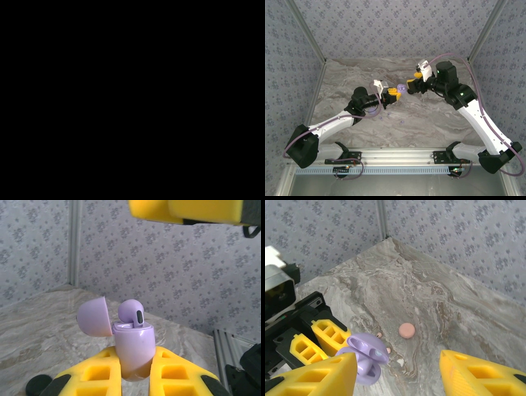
- From the table at x=448, y=302, how far is the round pink disc at x=407, y=330?
(a) 188 millimetres (b) 405 millimetres (c) 873 millimetres
- (a) 188 millimetres
- From the surface at x=270, y=313, how far is the surface at x=429, y=277?
(a) 389 millimetres (b) 570 millimetres
- (b) 570 millimetres
- From the surface at x=328, y=260, how far is the surface at x=431, y=276?
(a) 810 millimetres (b) 501 millimetres
- (b) 501 millimetres
